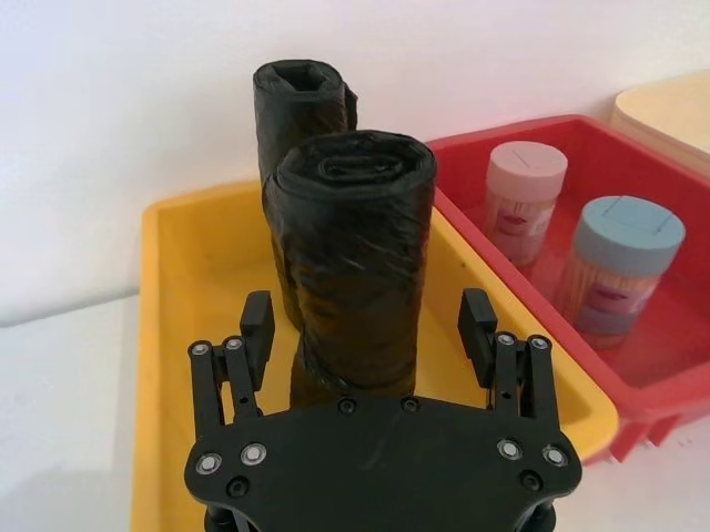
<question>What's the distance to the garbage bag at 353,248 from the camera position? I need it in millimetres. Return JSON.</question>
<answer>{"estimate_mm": 128}</answer>
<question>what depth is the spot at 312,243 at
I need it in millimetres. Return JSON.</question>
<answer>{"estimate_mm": 129}</answer>
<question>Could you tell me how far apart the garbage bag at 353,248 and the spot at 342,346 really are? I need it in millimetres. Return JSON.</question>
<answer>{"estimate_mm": 51}</answer>
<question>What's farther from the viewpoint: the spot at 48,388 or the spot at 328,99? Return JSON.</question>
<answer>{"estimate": "spot at 48,388"}</answer>
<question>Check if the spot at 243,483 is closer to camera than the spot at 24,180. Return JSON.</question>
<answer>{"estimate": true}</answer>
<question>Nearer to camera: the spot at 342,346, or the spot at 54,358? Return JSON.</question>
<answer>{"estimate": "spot at 342,346"}</answer>
